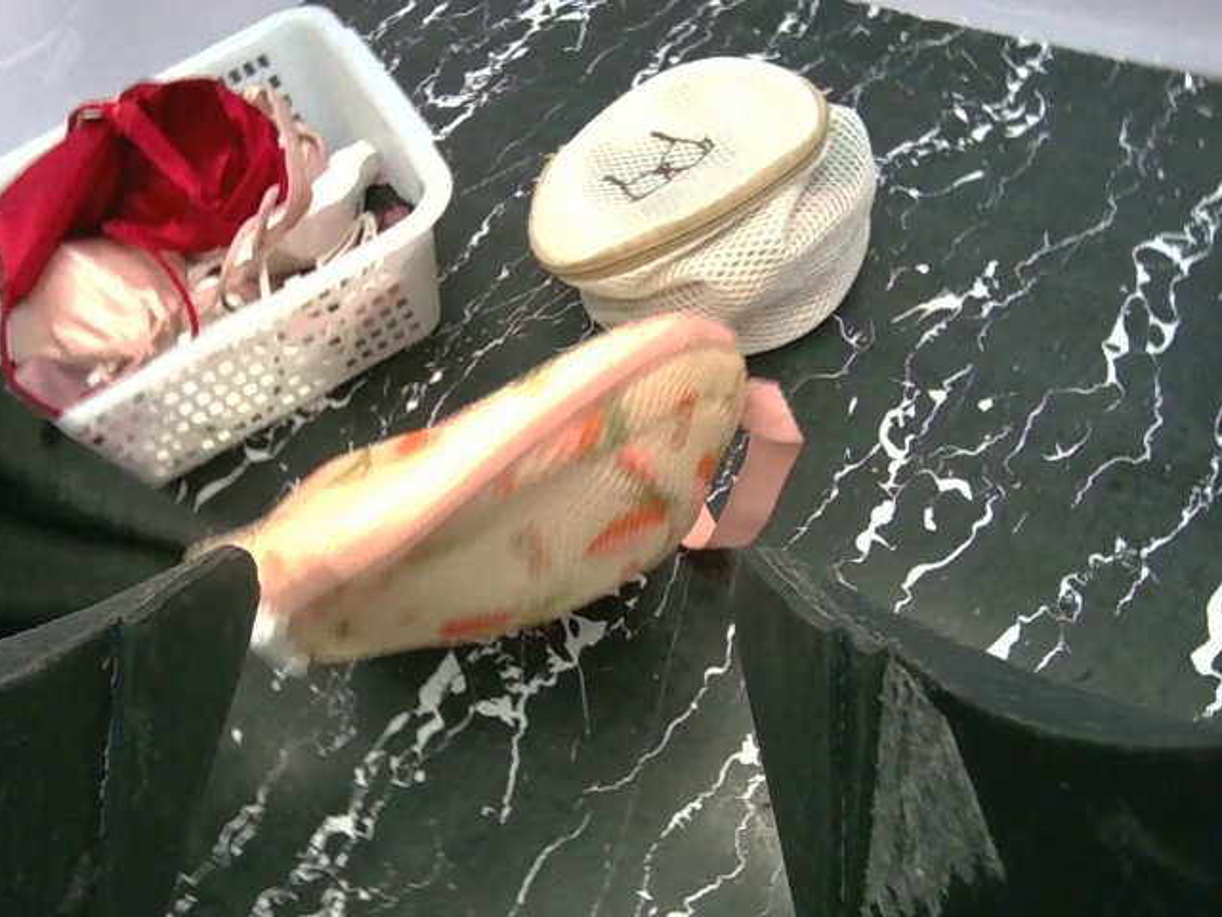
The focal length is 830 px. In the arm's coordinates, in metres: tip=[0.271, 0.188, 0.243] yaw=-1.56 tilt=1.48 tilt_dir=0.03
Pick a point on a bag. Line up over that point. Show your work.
Bag: pixel (701, 199)
Where the gripper would land: (651, 820)
Gap right in the image ≈ 0.058 m
Gap up in the image ≈ 0.228 m
Image right, in the arm's axes = (cos(yaw), sin(yaw)) = (cos(-1.56), sin(-1.56)) = (0.011, -1.000)
Image up, in the arm's axes = (-sin(yaw), cos(yaw)) = (1.000, 0.011)
Move = gap right × image right + gap up × image up = 0.058 × (0.011, -1.000) + 0.228 × (1.000, 0.011) = (0.229, -0.055) m
Target = tip + move = (0.271, 0.188) + (0.229, -0.055) = (0.500, 0.133) m
Distance to move = √(0.229² + (-0.055)²) = 0.236 m
Lined up before the move (within 0.02 m)? 0.236 ≥ 0.02, so no
